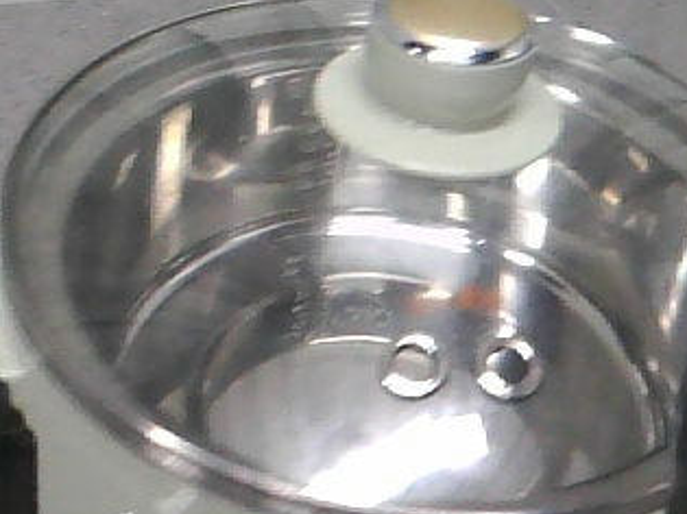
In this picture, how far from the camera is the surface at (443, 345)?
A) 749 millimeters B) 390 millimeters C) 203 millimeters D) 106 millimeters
B)
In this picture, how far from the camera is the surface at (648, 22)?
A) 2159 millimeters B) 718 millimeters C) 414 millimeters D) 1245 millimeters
B)
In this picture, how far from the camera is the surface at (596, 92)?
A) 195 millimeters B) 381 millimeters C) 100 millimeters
B)
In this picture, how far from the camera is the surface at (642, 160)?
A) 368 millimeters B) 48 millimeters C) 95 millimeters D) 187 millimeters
A)
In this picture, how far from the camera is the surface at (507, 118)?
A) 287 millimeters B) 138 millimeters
A)
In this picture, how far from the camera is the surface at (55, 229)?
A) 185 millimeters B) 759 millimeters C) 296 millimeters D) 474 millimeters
C)
